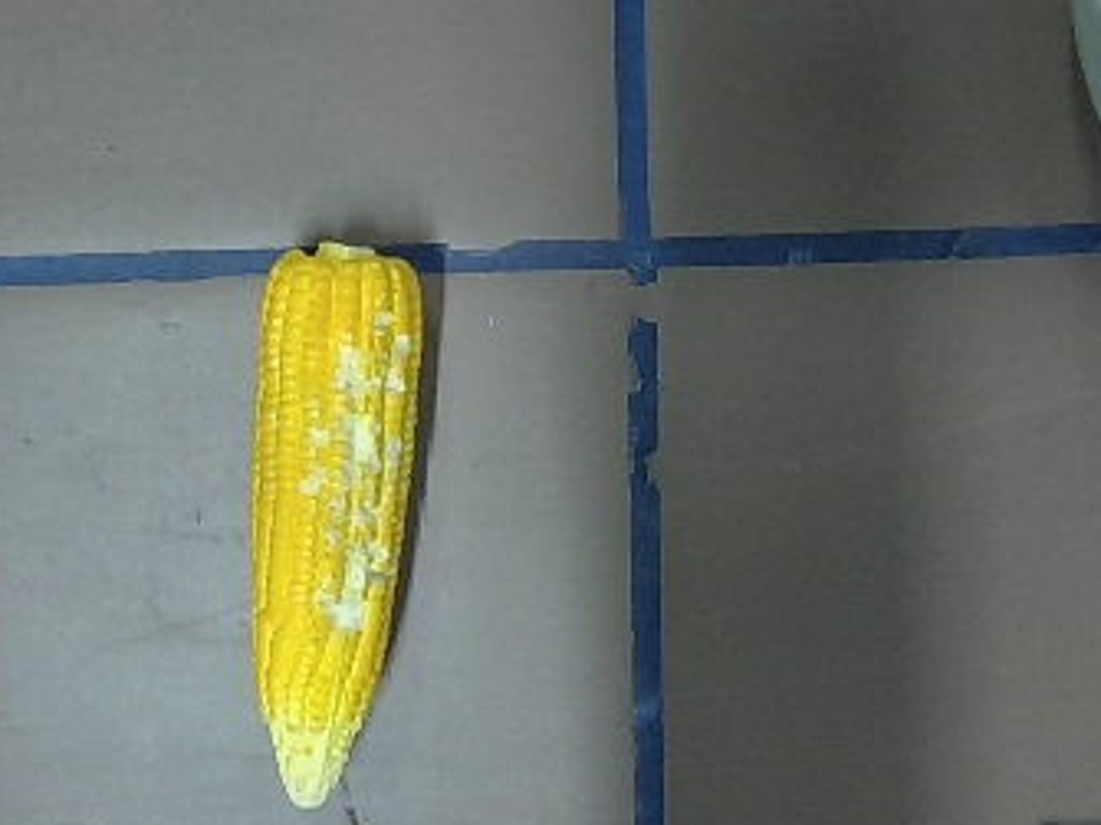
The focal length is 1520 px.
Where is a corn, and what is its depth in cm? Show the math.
Pixel: (336, 422)
Edge pixels: (306, 807), (348, 246)
Apparent span = sqrt((348 - 306)**2 + (807 - 246)**2) = 563 px
Real span ~ 18.1 cm
Distance from the camera = focal length * real span / apparent span = 1520 * 18.1 / 563 = 48.9 cm
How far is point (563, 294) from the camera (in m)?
0.504
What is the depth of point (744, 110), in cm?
49.5
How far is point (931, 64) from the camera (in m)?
0.491
